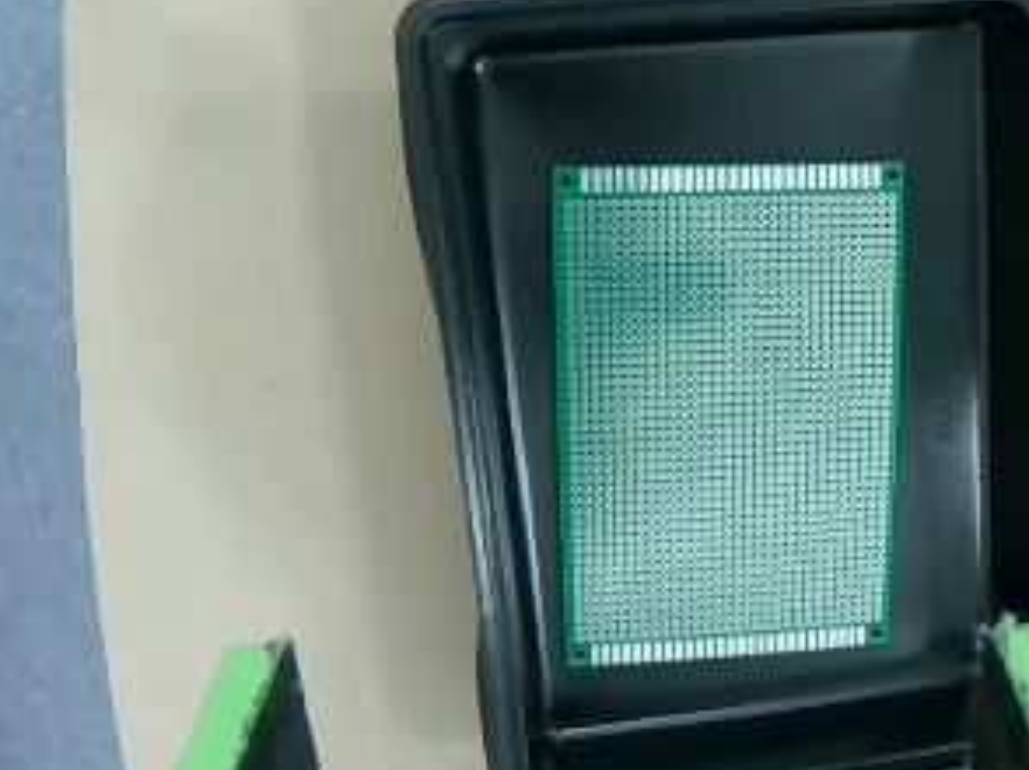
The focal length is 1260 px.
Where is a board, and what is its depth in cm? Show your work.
Location: (729, 411)
Edge pixels: (556, 417), (896, 411)
Span in the image = √((896 - 556)² + (417 - 411)²) = 340 px
Actual span ≈ 7.9 cm
Depth = focal length · actual span / span in the image = 1260 · 7.9 / 340 = 29.3 cm
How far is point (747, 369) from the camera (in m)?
0.28
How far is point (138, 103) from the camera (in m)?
0.26
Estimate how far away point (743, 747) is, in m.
0.29
